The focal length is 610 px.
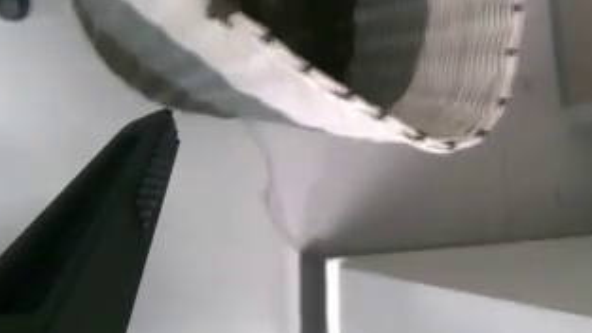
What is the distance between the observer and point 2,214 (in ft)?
2.523

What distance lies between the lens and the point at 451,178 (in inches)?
40.06

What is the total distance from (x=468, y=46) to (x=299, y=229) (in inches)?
16.91

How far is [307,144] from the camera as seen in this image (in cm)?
91.6

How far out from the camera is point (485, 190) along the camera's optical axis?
1.048 metres

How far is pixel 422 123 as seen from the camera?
22.29 inches

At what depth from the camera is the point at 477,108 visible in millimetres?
527

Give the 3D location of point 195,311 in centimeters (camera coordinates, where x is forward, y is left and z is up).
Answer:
(84.7, 13.1, -19.3)

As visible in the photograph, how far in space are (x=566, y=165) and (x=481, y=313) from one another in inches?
27.23

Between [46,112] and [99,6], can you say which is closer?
[99,6]

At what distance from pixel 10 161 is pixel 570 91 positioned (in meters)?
0.927

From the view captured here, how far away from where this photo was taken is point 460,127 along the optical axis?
52.3 cm

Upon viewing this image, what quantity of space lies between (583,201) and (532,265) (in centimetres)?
51.9

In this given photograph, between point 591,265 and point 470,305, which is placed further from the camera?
point 591,265

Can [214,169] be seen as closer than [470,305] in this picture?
No

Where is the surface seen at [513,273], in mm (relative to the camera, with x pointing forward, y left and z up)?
(663, -241, -118)

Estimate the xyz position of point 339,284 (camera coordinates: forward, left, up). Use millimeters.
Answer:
(802, -58, -153)

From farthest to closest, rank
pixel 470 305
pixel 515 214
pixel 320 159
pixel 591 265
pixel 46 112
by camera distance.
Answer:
1. pixel 515 214
2. pixel 320 159
3. pixel 46 112
4. pixel 591 265
5. pixel 470 305

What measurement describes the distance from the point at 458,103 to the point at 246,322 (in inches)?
18.65

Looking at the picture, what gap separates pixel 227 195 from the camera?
34.17 inches

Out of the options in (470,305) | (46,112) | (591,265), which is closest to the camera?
(470,305)

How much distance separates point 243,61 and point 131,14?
0.424 ft

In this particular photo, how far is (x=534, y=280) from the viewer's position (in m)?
0.602
